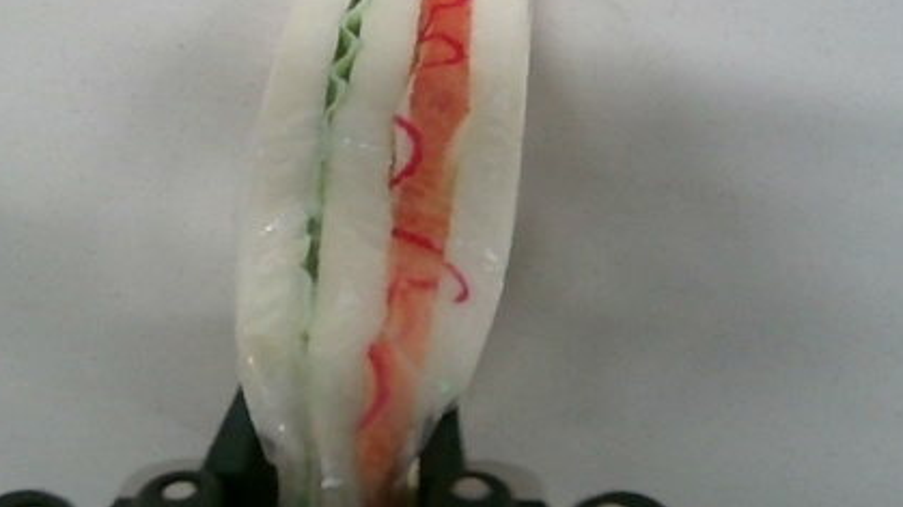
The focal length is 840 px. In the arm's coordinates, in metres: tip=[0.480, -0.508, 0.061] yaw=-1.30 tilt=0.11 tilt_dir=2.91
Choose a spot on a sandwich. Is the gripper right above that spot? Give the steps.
Sandwich: at (386, 210)
Going straight down, the gripper lands at: (351, 423)
Gap right in the picture ≈ 0.009 m
Gap up in the picture ≈ 0.047 m
Picture right, in the arm's axes = (cos(yaw), sin(yaw)) = (cos(-1.30), sin(-1.30)) = (0.267, -0.964)
Picture up, in the arm's axes = (-sin(yaw), cos(yaw)) = (0.964, 0.267)
Move = gap right × picture right + gap up × picture up = 0.009 × (0.267, -0.964) + 0.047 × (0.964, 0.267) = (0.048, 0.004) m
Target = tip + move = (0.480, -0.508) + (0.048, 0.004) = (0.528, -0.504) m
Length of the move = √(0.048² + 0.004²) = 0.048 m
Lined up (within 0.02 m)? 0.048 ≥ 0.02, so no
